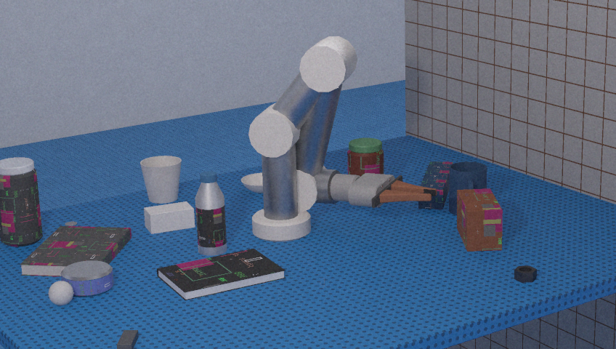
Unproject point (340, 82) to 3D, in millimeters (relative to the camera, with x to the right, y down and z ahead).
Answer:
(56, -159, 2147)

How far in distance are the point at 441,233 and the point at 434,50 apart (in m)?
0.647

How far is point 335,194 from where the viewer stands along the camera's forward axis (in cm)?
227.5

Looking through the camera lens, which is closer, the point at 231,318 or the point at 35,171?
the point at 231,318

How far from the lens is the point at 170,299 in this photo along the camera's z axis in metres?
2.017

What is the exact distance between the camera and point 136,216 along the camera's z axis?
2425mm

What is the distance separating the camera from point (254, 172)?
268.3 cm

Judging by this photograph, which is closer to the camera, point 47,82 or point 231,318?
point 231,318

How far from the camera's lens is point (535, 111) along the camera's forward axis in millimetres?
2551

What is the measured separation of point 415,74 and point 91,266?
107.6 cm

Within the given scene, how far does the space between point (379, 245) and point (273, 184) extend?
221 mm

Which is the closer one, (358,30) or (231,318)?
(231,318)

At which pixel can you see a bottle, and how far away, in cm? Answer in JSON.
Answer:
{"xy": [211, 216], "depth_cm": 218.2}

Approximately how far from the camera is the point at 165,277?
2082 millimetres

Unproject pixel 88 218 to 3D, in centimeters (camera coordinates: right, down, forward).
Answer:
(-42.7, 8.6, 242.1)

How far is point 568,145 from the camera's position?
8.157 ft

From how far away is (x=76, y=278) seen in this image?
2.026 metres

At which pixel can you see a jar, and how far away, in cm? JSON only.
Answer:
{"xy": [19, 203], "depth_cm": 225.0}

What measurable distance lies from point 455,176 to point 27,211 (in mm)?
796
